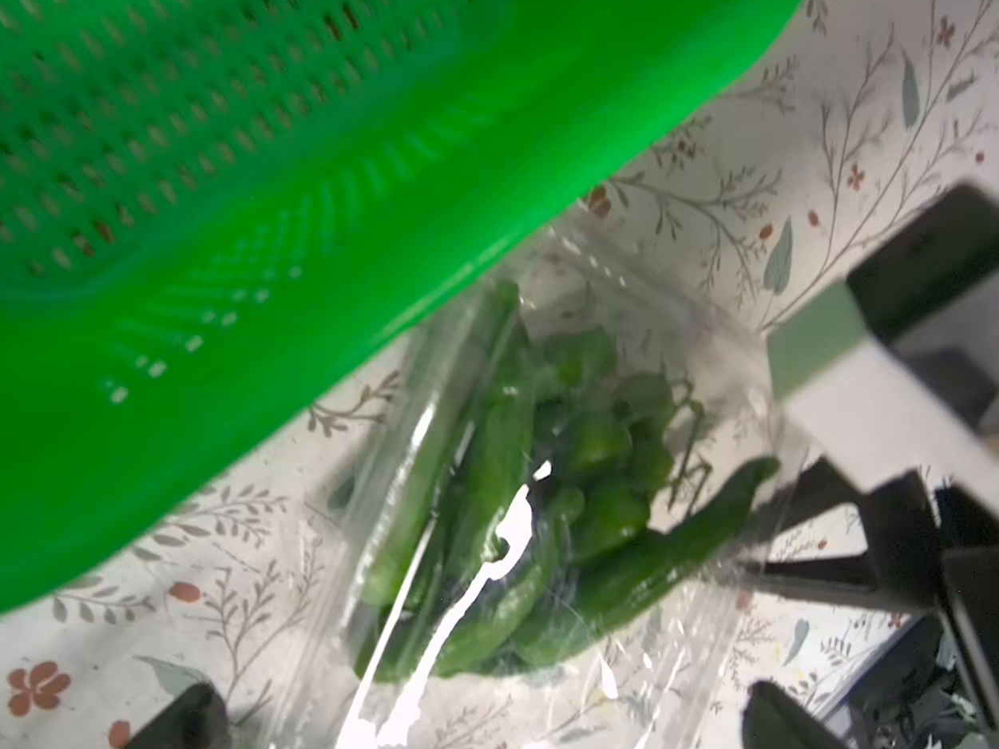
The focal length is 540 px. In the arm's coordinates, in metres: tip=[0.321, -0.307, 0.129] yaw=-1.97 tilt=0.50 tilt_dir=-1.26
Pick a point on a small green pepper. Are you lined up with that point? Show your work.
Small green pepper: pixel (620, 590)
Going straight down, the gripper lands at: (362, 508)
Gap right in the image: about 0.082 m
Gap up in the image: about -0.027 m
Image right, in the arm's axes = (cos(yaw), sin(yaw)) = (cos(-1.97), sin(-1.97)) = (-0.389, -0.921)
Image up, in the arm's axes = (-sin(yaw), cos(yaw)) = (0.921, -0.389)
Move = gap right * image right + gap up * image up = 0.082 * (-0.389, -0.921) + (-0.027) * (0.921, -0.389) = (-0.057, -0.065) m
New position = tip + move = (0.321, -0.307) + (-0.057, -0.065) = (0.264, -0.372) m
Length of the move = sqrt((-0.057)^2 + (-0.065)^2) = 0.086 m
Lined up (within 0.02 m)? 0.086 >= 0.02, so no
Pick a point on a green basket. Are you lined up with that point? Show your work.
Green basket: pixel (109, 174)
Going straight down, the gripper lands at: (362, 508)
Gap right in the image: about -0.068 m
Gap up in the image: about 0.103 m
Image right, in the arm's axes = (cos(yaw), sin(yaw)) = (cos(-1.97), sin(-1.97)) = (-0.389, -0.921)
Image up, in the arm's axes = (-sin(yaw), cos(yaw)) = (0.921, -0.389)
Move = gap right * image right + gap up * image up = -0.068 * (-0.389, -0.921) + 0.103 * (0.921, -0.389) = (0.121, 0.023) m
New position = tip + move = (0.321, -0.307) + (0.121, 0.023) = (0.442, -0.284) m
Length of the move = sqrt(0.121^2 + 0.023^2) = 0.123 m
Lined up (within 0.02 m)? 0.123 >= 0.02, so no
